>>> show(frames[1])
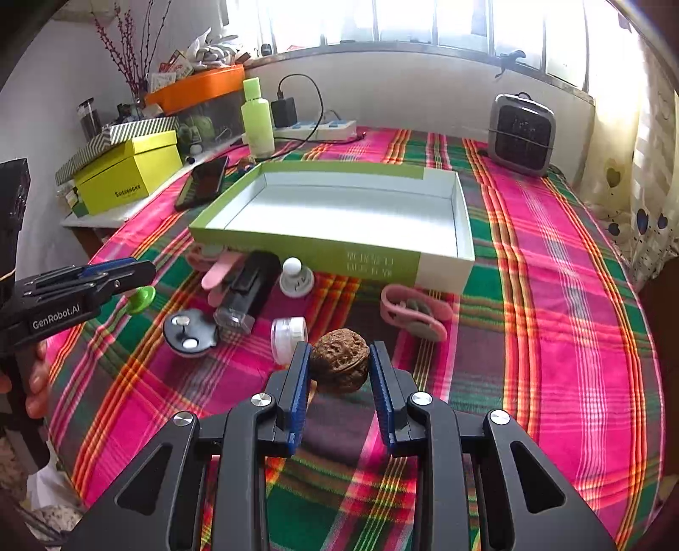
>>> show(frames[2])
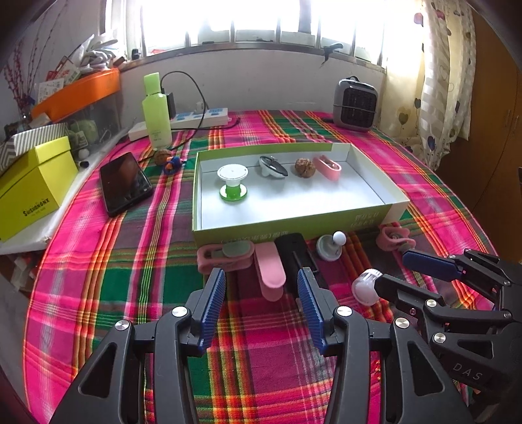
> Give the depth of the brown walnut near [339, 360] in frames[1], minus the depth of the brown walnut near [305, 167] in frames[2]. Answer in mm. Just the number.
-150
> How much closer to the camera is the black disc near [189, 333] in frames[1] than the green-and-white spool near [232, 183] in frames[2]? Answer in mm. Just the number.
63
